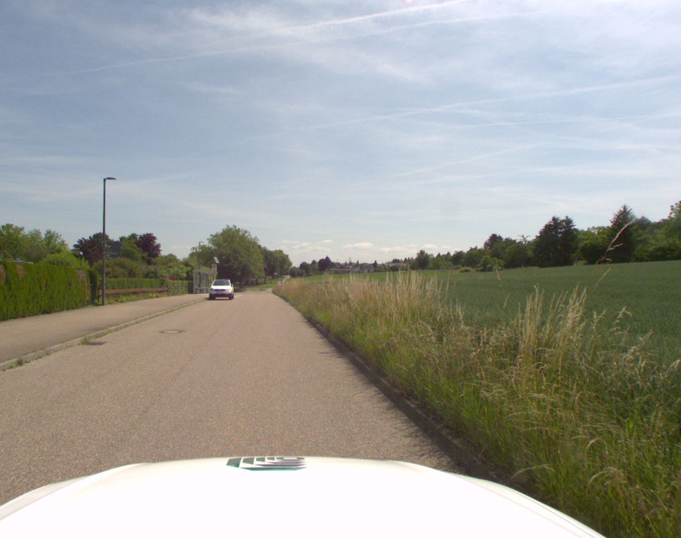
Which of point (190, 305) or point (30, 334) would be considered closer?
point (30, 334)

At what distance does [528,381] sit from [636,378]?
2.12ft

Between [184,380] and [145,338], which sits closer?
[184,380]

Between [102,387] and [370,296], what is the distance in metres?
5.46

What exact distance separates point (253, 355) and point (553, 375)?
664 centimetres

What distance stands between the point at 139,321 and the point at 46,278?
12.9 feet

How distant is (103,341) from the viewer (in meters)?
11.0

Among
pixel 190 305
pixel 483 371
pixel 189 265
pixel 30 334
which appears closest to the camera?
pixel 483 371

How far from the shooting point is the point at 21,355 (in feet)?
26.1

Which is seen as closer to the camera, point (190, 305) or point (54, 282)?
point (54, 282)

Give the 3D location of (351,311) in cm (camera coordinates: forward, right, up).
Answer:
(1048, 11, -92)

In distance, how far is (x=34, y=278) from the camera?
48.8ft

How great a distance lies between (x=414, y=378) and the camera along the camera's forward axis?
222 inches

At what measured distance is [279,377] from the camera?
7.30m

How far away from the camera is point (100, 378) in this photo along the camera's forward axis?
6.91 metres

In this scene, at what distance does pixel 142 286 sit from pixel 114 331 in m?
18.1

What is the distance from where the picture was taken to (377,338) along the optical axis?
7598mm

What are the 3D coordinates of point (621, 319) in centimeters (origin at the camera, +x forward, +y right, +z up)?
(710, 362, -68)

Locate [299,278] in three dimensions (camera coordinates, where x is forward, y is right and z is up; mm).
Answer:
(33307, -3204, -652)

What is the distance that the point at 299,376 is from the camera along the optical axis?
7373 mm

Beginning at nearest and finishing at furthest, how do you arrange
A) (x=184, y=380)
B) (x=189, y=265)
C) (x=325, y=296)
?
1. (x=184, y=380)
2. (x=325, y=296)
3. (x=189, y=265)

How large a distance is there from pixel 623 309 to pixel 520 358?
18.1 feet

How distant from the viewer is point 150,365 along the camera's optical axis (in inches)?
314
